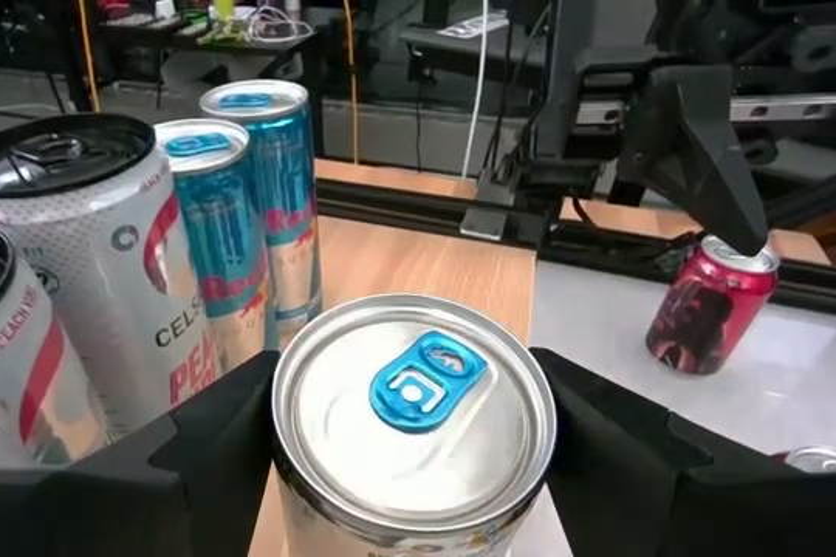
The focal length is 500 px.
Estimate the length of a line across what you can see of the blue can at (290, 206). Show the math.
Real size: about 12.4 cm
Edges: (247, 80), (321, 294)
Apparent size = sqrt((321 - 247)^2 + (294 - 80)^2) = 226 px
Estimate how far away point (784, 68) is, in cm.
20.5
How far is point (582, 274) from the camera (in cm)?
57.5
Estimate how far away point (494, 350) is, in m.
0.094
